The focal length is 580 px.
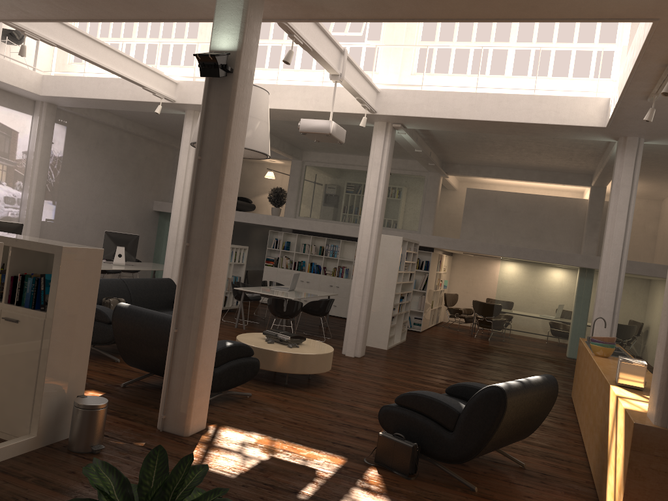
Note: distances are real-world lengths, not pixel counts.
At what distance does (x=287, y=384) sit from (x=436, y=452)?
356 cm

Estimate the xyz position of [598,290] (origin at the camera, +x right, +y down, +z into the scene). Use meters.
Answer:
(4.92, 0.75, 10.75)

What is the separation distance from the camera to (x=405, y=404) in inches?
251

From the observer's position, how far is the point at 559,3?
5.82 m

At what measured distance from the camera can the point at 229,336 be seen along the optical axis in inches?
494

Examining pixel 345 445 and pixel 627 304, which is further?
pixel 627 304

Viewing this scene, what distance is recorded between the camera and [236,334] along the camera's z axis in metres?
13.0

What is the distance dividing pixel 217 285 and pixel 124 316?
1.84 m

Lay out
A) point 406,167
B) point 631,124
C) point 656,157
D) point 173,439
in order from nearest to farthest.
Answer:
1. point 173,439
2. point 631,124
3. point 656,157
4. point 406,167

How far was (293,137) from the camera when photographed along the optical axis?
1736 cm

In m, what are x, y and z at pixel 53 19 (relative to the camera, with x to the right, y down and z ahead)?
(-4.13, -3.40, 8.51)

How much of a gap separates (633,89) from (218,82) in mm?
5712

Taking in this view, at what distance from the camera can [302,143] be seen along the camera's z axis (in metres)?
18.3

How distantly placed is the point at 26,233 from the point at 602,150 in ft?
48.2

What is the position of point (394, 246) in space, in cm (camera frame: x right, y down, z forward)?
(143, -10, 1375)

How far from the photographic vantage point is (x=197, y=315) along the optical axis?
624cm

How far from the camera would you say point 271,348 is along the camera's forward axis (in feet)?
29.3

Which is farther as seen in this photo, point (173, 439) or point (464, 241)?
point (464, 241)

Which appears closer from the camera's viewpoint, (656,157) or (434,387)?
(434,387)

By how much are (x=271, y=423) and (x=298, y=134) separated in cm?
1118

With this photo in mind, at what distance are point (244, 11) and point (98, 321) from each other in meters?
5.34

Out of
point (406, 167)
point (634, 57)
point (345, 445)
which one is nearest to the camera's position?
point (345, 445)

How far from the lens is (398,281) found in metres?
14.3
